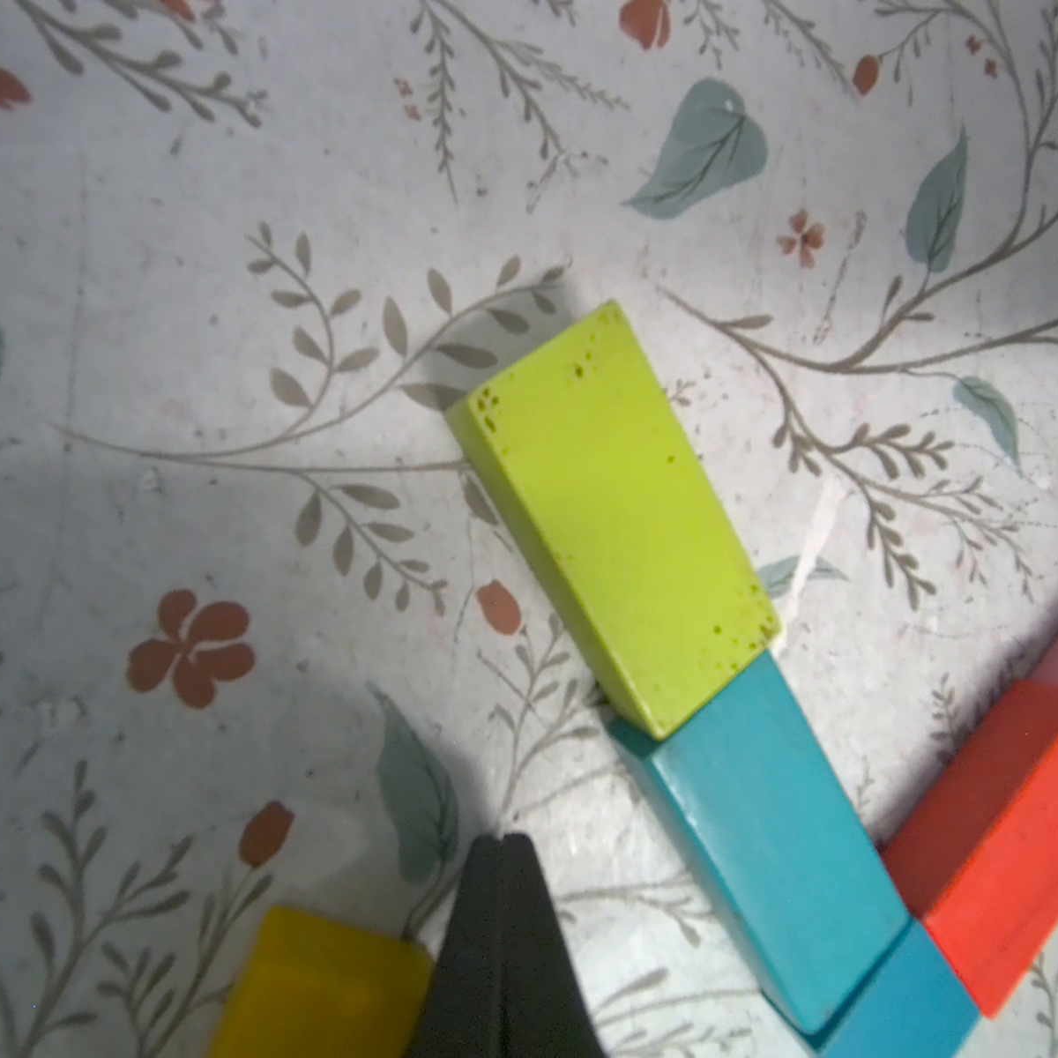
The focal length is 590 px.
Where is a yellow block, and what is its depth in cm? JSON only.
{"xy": [569, 431], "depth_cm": 8.9}
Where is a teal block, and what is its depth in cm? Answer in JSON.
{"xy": [740, 780], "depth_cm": 9.9}
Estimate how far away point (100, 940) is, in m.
0.09
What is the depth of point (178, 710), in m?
0.09
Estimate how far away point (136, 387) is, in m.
0.09
